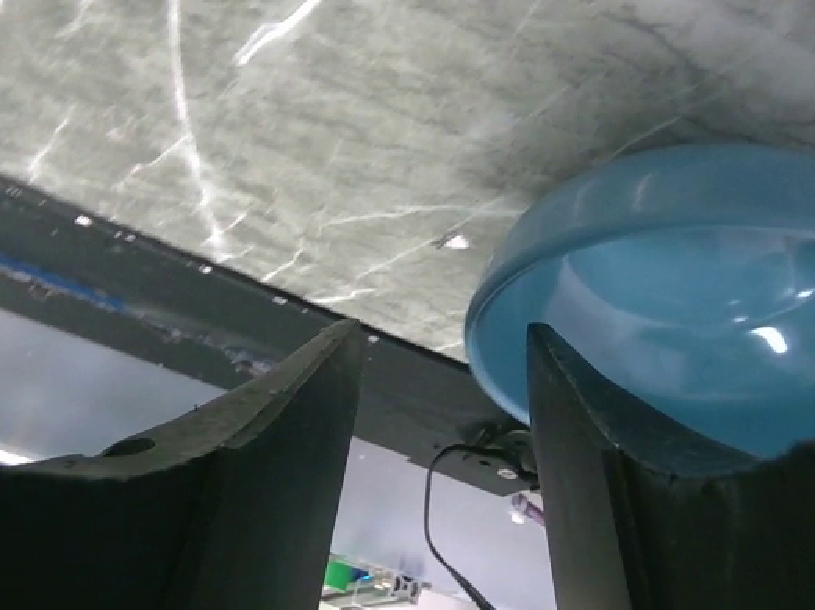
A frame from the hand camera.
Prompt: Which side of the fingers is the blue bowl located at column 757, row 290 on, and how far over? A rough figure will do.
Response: That's 0.09 meters to the right.

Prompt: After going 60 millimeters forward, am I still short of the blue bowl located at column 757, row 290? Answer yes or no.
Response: no

